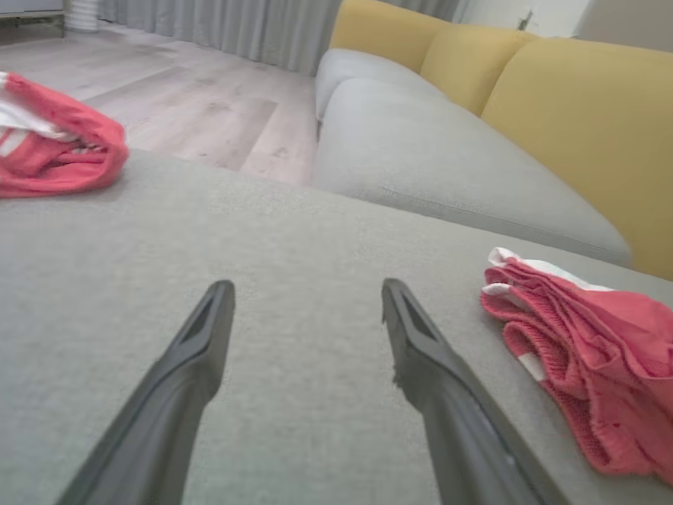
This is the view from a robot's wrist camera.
- the surface at (356,62) to the surface at (658,477) straight line: 6.6 ft.
- the garment seen at (617,368) depth value: 0.7 ft.
- front-most of the surface at (356,62), the grey seat seen at (428,169): The grey seat seen at (428,169).
- the wooden floor seen at (160,99) distance to camera: 5.7 ft.
- the surface at (658,477) depth value: 0.7 ft.
- the surface at (308,87) observed depth: 9.5 ft.
